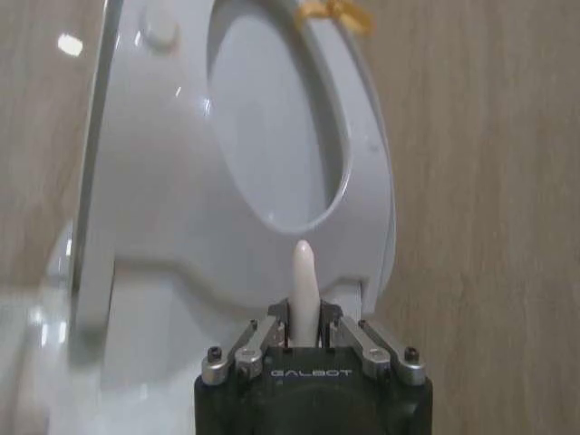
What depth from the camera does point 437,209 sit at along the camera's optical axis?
0.690 meters

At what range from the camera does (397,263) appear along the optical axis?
760 mm

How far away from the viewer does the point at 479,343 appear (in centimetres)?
58.2

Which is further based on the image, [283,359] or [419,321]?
[419,321]

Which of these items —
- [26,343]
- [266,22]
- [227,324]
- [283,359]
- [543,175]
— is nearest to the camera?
[283,359]

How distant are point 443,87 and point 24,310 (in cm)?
82.0

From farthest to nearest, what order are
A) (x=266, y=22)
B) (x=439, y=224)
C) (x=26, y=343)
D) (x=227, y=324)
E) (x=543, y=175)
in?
(x=439, y=224) → (x=543, y=175) → (x=266, y=22) → (x=227, y=324) → (x=26, y=343)

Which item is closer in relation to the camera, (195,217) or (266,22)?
(195,217)

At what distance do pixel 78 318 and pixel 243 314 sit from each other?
15.5 centimetres

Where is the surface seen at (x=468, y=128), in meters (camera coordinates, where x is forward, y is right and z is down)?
(0.650, 0.405, -0.157)

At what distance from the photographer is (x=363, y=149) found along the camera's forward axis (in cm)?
41.3

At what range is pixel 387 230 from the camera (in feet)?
1.410

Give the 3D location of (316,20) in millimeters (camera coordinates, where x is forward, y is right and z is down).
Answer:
(458, 43, -237)

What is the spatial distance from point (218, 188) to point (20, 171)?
366mm

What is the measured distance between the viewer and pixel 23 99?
1.479ft

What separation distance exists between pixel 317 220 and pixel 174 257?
0.165 meters

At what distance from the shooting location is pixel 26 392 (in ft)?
0.717

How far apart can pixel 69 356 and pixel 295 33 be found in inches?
16.79

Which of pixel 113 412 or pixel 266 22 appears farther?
pixel 266 22

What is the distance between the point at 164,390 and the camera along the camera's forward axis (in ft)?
0.877

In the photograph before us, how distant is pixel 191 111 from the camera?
0.891 feet

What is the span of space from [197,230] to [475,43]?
2.346ft

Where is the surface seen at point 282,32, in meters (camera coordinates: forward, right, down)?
(0.466, -0.011, -0.227)
